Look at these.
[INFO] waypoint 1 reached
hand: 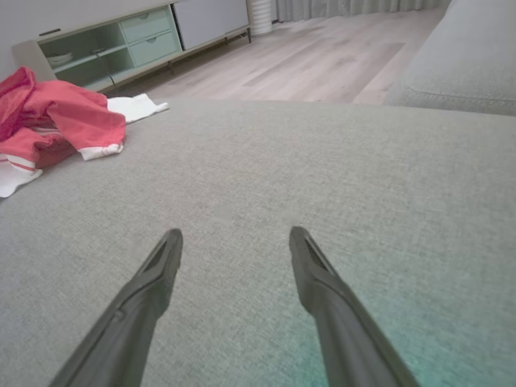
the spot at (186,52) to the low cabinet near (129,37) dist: 50 centimeters
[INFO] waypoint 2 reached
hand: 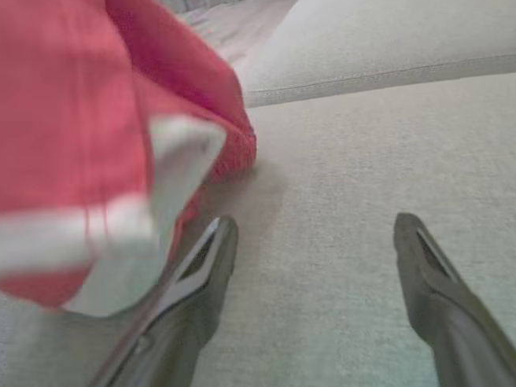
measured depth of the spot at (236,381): 15 centimeters
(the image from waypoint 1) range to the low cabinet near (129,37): 178 centimeters
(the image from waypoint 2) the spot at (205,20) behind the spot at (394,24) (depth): 257 centimeters
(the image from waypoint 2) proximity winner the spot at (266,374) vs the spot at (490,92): The spot at (266,374)
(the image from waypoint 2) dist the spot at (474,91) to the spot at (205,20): 315 centimeters
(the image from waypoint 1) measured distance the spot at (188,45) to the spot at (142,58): 44 centimeters
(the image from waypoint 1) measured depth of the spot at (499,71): 39 centimeters
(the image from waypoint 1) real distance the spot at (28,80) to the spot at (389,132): 42 centimeters
